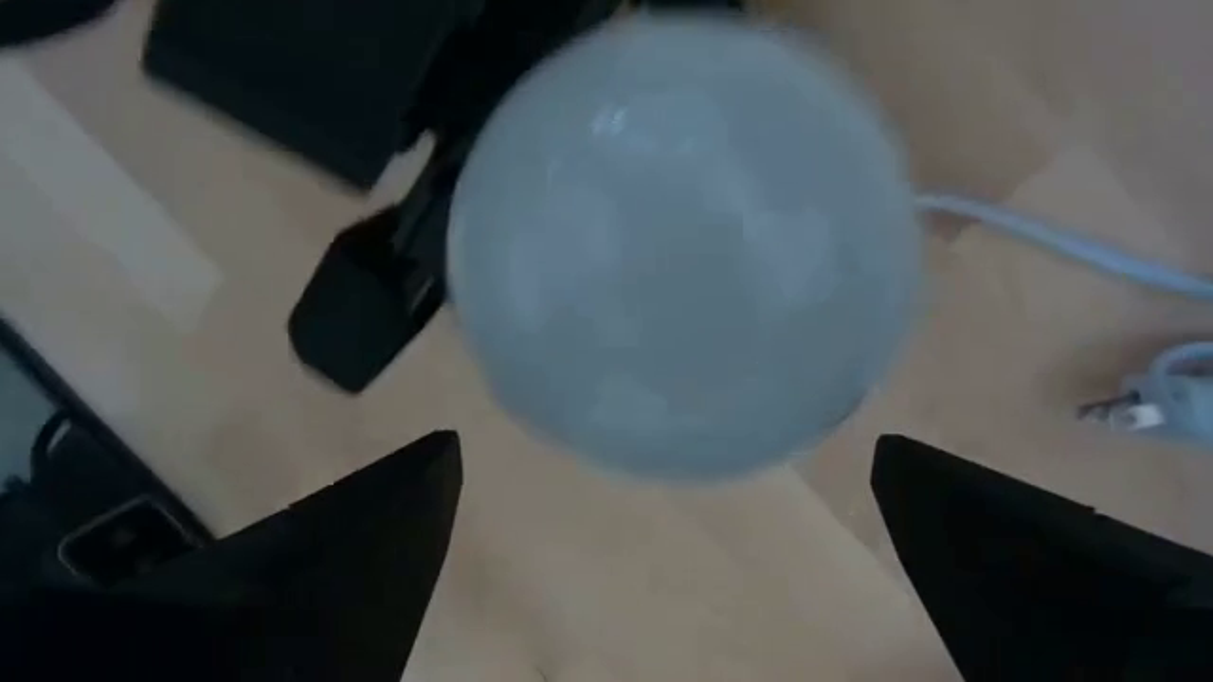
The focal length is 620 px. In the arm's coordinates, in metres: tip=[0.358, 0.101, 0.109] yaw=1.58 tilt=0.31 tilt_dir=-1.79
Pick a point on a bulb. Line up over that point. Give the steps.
Bulb: pixel (685, 268)
Where the gripper would land: (739, 307)
Error right in the picture ≈ 0.007 m (as if seen from straight overhead; perspective puts the point's pixel left of the landing spot)
Error up in the picture ≈ 0.037 m
Picture right, in the arm's axes = (cos(yaw), sin(yaw)) = (cos(1.58), sin(1.58)) = (-0.009, 1.000)
Picture up, in the arm's axes = (-sin(yaw), cos(yaw)) = (-1.000, -0.009)
Move = error right × picture right + error up × picture up = 0.007 × (-0.009, 1.000) + 0.037 × (-1.000, -0.009) = (-0.037, 0.007) m
Goal = tip + move = (0.358, 0.101) + (-0.037, 0.007) = (0.321, 0.108) m
Length of the move = √((-0.037)² + 0.007²) = 0.038 m
Lined up before moving (within 0.02 m)? 0.038 ≥ 0.02, so no
